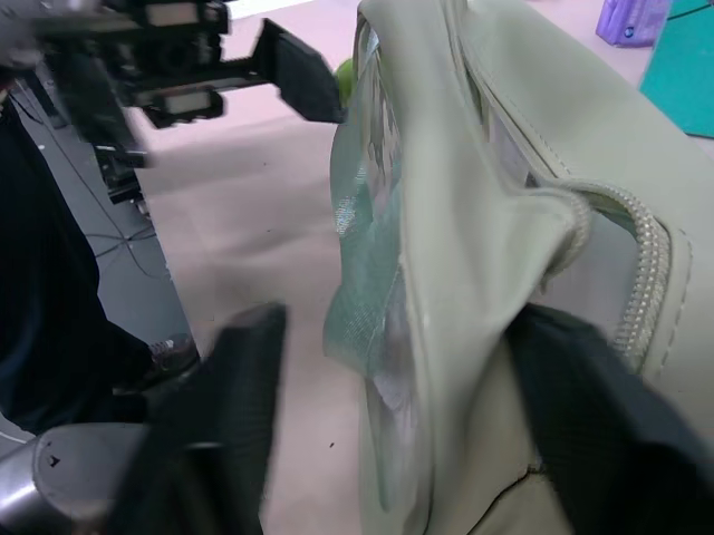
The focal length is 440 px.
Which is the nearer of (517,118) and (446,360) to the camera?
(446,360)

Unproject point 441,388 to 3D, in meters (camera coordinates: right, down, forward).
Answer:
(0.015, 0.021, 0.075)

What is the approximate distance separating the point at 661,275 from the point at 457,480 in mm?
56

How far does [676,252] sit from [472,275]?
0.136ft

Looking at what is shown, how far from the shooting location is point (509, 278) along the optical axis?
0.274ft

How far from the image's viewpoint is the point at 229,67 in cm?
20.9

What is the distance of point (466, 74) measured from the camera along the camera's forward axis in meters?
0.130

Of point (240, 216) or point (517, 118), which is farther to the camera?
point (240, 216)

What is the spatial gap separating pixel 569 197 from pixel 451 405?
0.162ft

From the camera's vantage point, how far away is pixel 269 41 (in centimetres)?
20.4

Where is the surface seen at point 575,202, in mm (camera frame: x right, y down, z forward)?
(46, -13, 90)

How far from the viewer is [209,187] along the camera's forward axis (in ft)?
1.211

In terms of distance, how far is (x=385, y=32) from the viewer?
12.6 cm

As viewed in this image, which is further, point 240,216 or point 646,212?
point 240,216

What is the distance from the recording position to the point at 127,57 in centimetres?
18.0

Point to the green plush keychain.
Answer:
(347, 76)

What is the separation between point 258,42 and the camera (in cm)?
21.0

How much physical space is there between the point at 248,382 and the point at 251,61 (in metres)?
0.187
